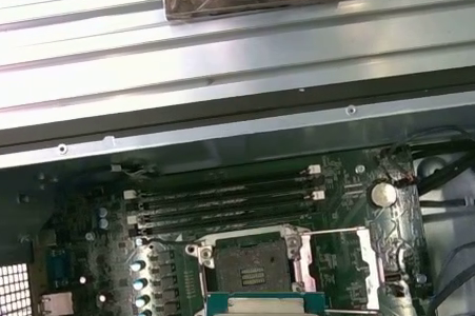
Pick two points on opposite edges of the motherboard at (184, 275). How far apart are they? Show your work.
Physical span ≈ 30.2 cm
Opposite edges: (49, 277), (427, 272)
Span in pixels = sqrt((427 - 49)^2 + (277 - 272)^2) = 378 px
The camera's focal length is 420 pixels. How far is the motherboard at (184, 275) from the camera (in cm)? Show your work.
Distance = focal length * physical span / span in pixels = 420 * 30.2 / 378 = 33.6 cm
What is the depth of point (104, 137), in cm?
19.8
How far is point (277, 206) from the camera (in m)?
0.341
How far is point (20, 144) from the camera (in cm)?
19.9
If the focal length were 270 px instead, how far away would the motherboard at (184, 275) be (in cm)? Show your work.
Distance = focal length * physical span / span in pixels = 270 * 30.2 / 378 = 21.6 cm
